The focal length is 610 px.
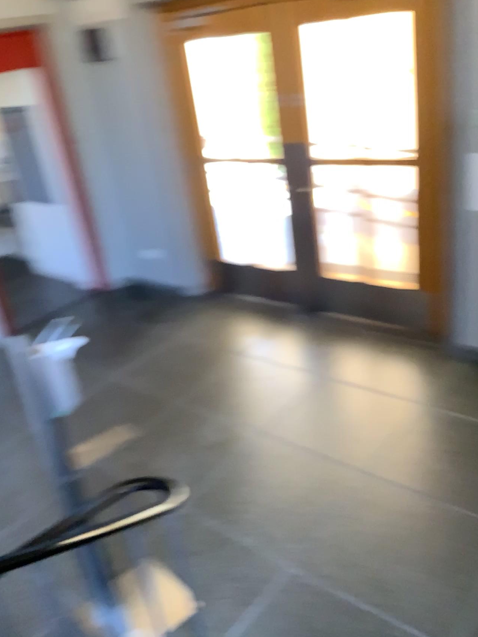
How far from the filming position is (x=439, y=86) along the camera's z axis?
3366 mm

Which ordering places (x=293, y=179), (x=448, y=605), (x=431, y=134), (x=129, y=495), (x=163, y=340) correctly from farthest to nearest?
(x=163, y=340) > (x=293, y=179) > (x=431, y=134) > (x=129, y=495) > (x=448, y=605)

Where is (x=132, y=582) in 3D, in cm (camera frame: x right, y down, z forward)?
(-47, 118, 272)

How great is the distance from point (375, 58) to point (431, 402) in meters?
2.09

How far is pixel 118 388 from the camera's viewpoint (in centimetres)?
421

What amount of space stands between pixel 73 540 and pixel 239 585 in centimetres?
85

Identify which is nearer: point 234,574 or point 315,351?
point 234,574

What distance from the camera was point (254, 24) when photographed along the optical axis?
13.3 ft

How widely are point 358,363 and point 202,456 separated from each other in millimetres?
1273

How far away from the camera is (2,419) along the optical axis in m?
4.13

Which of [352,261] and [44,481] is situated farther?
[352,261]

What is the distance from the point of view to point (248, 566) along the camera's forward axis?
270 centimetres

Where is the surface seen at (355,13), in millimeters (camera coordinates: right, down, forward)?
(695, -1822, 3584)

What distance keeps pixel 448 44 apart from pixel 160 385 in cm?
272

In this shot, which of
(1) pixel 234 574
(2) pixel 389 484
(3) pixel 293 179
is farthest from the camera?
(3) pixel 293 179

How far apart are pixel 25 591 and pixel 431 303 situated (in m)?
2.90

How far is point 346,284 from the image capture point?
4.52 meters

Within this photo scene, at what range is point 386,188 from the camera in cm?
397

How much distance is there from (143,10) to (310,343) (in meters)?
2.87

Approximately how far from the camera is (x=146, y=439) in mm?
3653

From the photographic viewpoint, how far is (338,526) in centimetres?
282

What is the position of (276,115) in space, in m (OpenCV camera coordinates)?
(0.26, -1.44, 4.25)

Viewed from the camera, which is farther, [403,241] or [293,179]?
[293,179]
